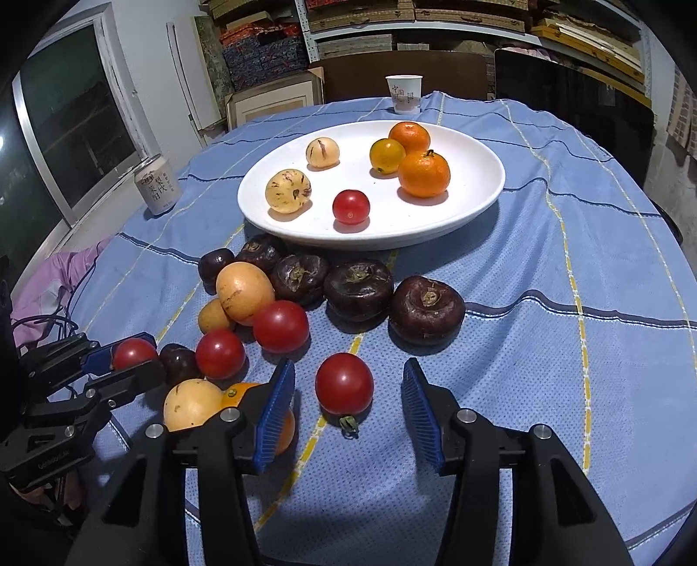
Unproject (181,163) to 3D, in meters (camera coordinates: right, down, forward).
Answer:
(-0.957, -0.754, 1.162)

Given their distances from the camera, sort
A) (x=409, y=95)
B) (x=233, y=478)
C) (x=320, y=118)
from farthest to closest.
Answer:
(x=320, y=118) → (x=409, y=95) → (x=233, y=478)

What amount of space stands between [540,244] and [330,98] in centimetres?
141.6

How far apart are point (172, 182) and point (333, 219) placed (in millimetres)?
311

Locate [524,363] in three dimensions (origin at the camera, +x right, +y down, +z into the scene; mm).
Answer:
(96, 37, 122)

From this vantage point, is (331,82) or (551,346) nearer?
(551,346)

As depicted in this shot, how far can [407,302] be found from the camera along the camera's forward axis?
14.3 centimetres

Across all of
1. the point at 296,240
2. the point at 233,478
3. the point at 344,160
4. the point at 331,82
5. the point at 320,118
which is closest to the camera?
the point at 233,478

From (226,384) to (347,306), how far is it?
0.293 feet

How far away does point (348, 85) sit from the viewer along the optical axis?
106.3 cm

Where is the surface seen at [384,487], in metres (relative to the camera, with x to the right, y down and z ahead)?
(0.016, 0.086, 0.099)

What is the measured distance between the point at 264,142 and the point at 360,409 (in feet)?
1.683

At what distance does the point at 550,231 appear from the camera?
0.178 m

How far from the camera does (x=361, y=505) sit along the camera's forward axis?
3.71 inches

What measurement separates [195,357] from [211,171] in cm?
40.1

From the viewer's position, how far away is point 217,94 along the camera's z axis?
1168mm

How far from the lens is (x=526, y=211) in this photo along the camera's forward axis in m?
0.194

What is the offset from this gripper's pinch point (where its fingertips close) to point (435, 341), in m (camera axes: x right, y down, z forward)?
(0.043, -0.013, 0.005)

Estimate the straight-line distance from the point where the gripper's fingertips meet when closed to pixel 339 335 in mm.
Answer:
34

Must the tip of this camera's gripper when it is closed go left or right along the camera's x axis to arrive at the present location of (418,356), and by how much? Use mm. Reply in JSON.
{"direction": "right", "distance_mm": 36}

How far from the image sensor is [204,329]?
156mm

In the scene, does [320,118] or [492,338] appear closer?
[492,338]

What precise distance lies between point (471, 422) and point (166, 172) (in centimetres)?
46.3

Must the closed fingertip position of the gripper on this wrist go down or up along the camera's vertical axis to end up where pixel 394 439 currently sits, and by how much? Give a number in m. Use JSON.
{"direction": "down", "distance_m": 0.032}

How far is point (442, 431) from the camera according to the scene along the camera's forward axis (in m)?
0.070

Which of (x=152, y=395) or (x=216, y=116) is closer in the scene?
(x=152, y=395)

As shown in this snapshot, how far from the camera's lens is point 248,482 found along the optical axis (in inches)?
4.18
